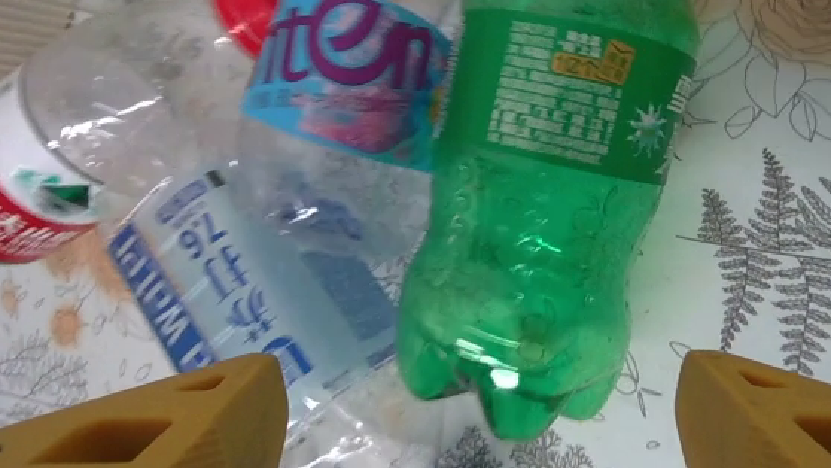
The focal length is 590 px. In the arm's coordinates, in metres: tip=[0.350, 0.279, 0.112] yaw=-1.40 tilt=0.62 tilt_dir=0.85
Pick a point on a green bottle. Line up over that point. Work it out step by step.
Green bottle: at (577, 61)
Where the gripper would land: (558, 321)
Error right in the image ≈ 0.006 m
Error up in the image ≈ 0.058 m
Image right, in the arm's axes = (cos(yaw), sin(yaw)) = (cos(-1.40), sin(-1.40)) = (0.170, -0.985)
Image up, in the arm's axes = (-sin(yaw), cos(yaw)) = (0.985, 0.170)
Move = error right × image right + error up × image up = 0.006 × (0.170, -0.985) + 0.058 × (0.985, 0.170) = (0.058, 0.004) m
Target = tip + move = (0.350, 0.279) + (0.058, 0.004) = (0.408, 0.283) m
Length of the move = √(0.058² + 0.004²) = 0.058 m
Lined up already (within 0.02 m)? 0.058 ≥ 0.02, so no
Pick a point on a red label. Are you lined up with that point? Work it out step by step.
Red label: at (32, 237)
Where the gripper would land: (558, 321)
Error right in the image ≈ -0.202 m
Error up in the image ≈ 0.011 m
Image right, in the arm's axes = (cos(yaw), sin(yaw)) = (cos(-1.40), sin(-1.40)) = (0.170, -0.985)
Image up, in the arm's axes = (-sin(yaw), cos(yaw)) = (0.985, 0.170)
Move = error right × image right + error up × image up = -0.202 × (0.170, -0.985) + 0.011 × (0.985, 0.170) = (-0.024, 0.201) m
Target = tip + move = (0.350, 0.279) + (-0.024, 0.201) = (0.326, 0.480) m
Length of the move = √((-0.024)² + 0.201²) = 0.202 m
Lined up (within 0.02 m)? 0.202 ≥ 0.02, so no
